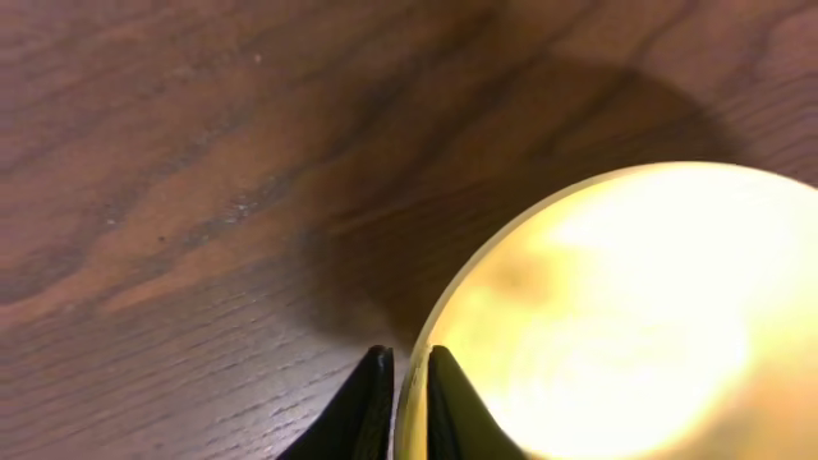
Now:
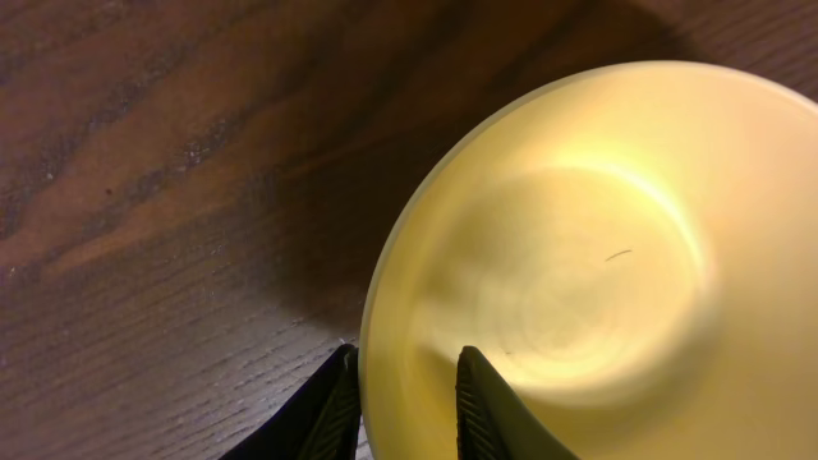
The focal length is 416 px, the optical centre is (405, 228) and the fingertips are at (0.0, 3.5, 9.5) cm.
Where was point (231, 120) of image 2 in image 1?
[281, 178]
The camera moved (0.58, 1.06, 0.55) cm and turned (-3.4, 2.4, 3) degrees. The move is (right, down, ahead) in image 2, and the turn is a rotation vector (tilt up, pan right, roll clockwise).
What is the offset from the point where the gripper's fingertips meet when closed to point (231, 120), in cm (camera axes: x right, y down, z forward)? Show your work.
Match in image 1: (281, 178)
Lens distortion: small
Corrected for the turn = (281, 178) rotated by (3.4, -2.4, -3) degrees = (257, 159)
Parallax in y = 159 - 120 = 39 px
Pixels from centre = 159 - 228 = -69 px
Depth = (focal length * move down - pixels from centre * move ahead) / parallax = (416 * 1.06 - (-69) * 0.55) / 39 = (440.96 - (-37.95)) / 39 = 478.91 / 39 = 12.3 cm
Right of the camera = (x - centre x) * depth / focal length = (231 - 405) * 12.3 / 416 = -5.1 cm
Down from the camera = (y - centre y) * depth / focal length = (120 - 228) * 12.3 / 416 = -3.2 cm
Offset = (right, down, depth) - fingertips = (-5.1, -3.2, 12.3) - (0.0, 3.5, 9.5) = (-5.1, -6.7, 2.8) cm
Would the fingertips close on that exact spot? no
